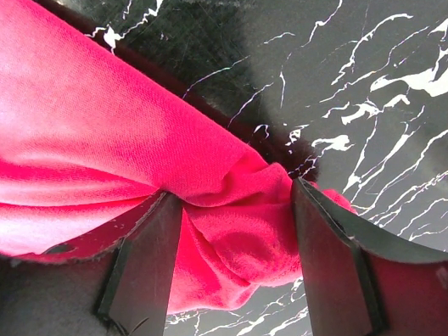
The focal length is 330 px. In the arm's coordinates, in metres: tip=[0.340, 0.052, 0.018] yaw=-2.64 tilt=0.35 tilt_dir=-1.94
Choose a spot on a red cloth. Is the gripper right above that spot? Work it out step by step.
Red cloth: at (72, 136)
Spot straight below the gripper: (235, 185)
Error right in the image: about -0.058 m
Error up in the image: about 0.038 m
Image right, in the arm's axes = (cos(yaw), sin(yaw)) = (cos(-2.64), sin(-2.64)) = (-0.877, -0.481)
Image up, in the arm's axes = (-sin(yaw), cos(yaw)) = (0.481, -0.877)
Move = error right * image right + error up * image up = -0.058 * (-0.877, -0.481) + 0.038 * (0.481, -0.877) = (0.069, -0.005) m
Goal = tip + move = (0.340, 0.052) + (0.069, -0.005) = (0.409, 0.047) m
Length of the move = sqrt(0.069^2 + (-0.005)^2) = 0.069 m
Lined up (within 0.02 m)? 0.069 >= 0.02, so no
